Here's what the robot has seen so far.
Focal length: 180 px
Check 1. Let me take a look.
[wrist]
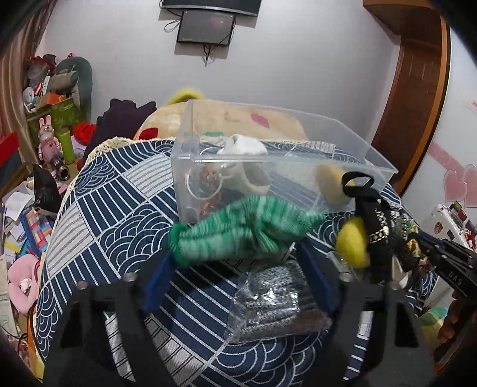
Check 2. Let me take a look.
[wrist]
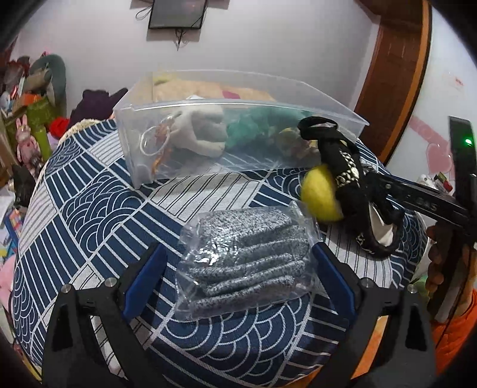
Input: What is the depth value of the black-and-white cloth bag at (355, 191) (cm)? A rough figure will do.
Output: ~11 centimetres
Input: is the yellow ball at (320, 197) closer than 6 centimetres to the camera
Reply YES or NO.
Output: NO
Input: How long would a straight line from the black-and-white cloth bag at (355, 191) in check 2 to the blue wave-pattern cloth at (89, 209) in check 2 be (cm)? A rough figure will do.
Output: ~21 centimetres
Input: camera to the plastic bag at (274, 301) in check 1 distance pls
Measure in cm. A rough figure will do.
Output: ~10 centimetres
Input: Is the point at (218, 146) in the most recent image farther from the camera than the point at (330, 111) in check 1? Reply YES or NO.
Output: NO
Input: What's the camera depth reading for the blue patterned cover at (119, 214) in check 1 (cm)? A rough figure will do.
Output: ~16 centimetres
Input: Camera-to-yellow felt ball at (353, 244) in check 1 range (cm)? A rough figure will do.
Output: ~13 centimetres
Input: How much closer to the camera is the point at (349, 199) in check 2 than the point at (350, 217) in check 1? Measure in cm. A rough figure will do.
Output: 8 centimetres
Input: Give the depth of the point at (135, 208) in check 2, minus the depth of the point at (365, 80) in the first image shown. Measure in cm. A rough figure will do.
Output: -124 centimetres
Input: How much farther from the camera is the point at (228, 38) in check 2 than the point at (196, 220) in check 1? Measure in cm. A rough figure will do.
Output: 91 centimetres
